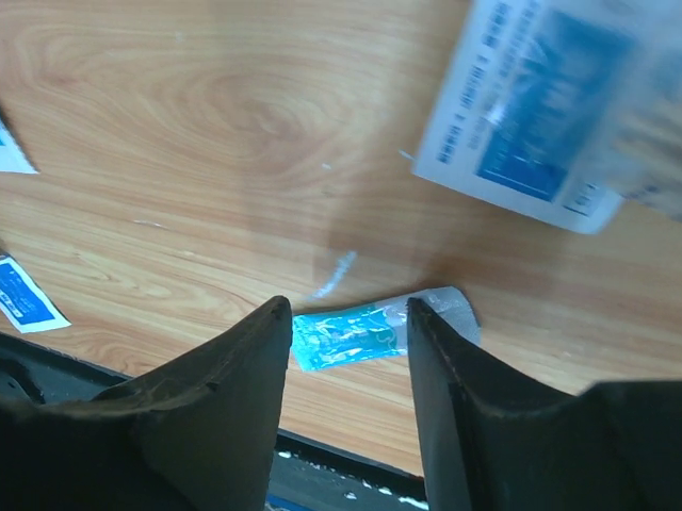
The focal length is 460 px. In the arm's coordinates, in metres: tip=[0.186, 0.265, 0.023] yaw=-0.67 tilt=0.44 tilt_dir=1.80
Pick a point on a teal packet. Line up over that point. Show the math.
Teal packet: at (354, 334)
Going straight down, the gripper lands at: (360, 289)
Gap right in the image ≈ 0.000 m
Gap up in the image ≈ -0.016 m
Image right, in the arm's axes = (cos(yaw), sin(yaw)) = (cos(-0.67), sin(-0.67)) = (0.784, -0.621)
Image up, in the arm's axes = (-sin(yaw), cos(yaw)) = (0.621, 0.784)
Move = gap right · image right + gap up · image up = 0.000 · (0.784, -0.621) + (-0.016) · (0.621, 0.784) = (-0.010, -0.013) m
New position = tip + move = (0.186, 0.265) + (-0.010, -0.013) = (0.176, 0.252) m
Length of the move = √((-0.010)² + (-0.013)²) = 0.016 m
Lined up before the move (within 0.02 m)? 0.016 < 0.02, so yes
